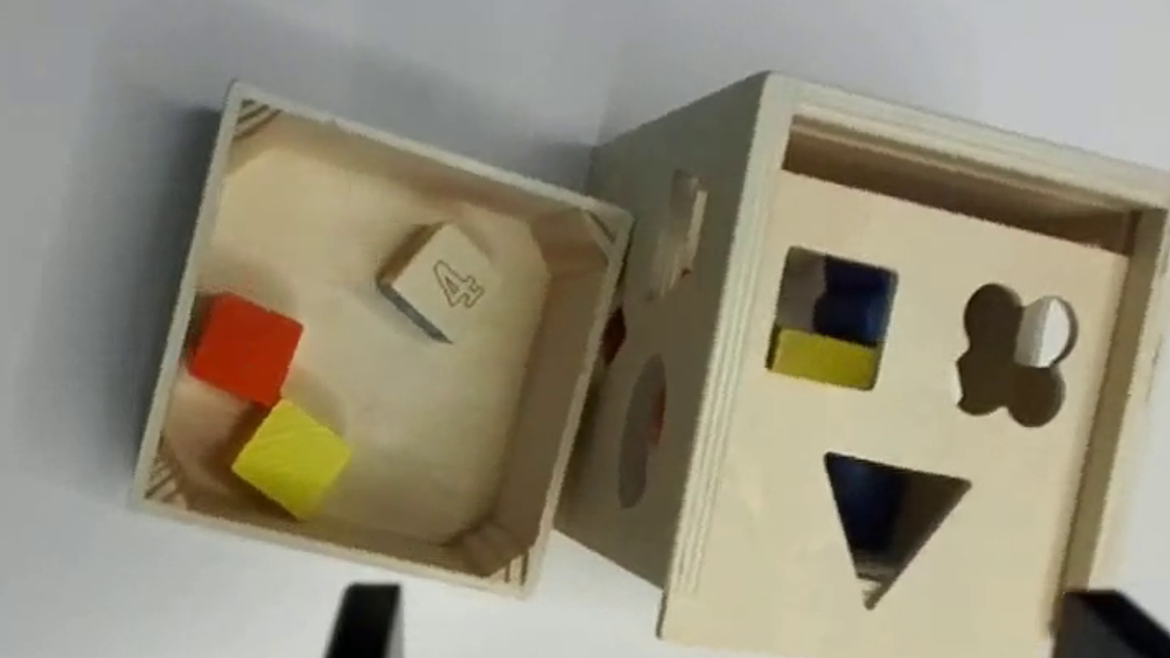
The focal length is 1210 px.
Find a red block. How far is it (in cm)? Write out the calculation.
Location: (248, 348)
Opposite edges: (197, 330), (289, 369)
Size in pixels = √((289 - 197)² + (369 - 330)²) = 100 px
True size ≈ 3.2 cm
Depth = focal length · true size / size in pixels = 1210 · 3.2 / 100 = 38.7 cm
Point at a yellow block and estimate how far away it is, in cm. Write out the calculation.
Location: (292, 459)
Opposite edges: (254, 434), (333, 487)
Size in pixels = √((333 - 254)² + (487 - 434)²) = 95 px
True size ≈ 3.2 cm
Depth = focal length · true size / size in pixels = 1210 · 3.2 / 95 = 40.8 cm
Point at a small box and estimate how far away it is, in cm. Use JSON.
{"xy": [416, 437], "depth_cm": 44.8}
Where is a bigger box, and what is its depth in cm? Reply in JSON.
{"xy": [921, 424], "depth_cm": 35.3}
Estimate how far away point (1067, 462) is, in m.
0.369
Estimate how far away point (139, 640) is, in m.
0.437
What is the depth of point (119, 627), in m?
0.435
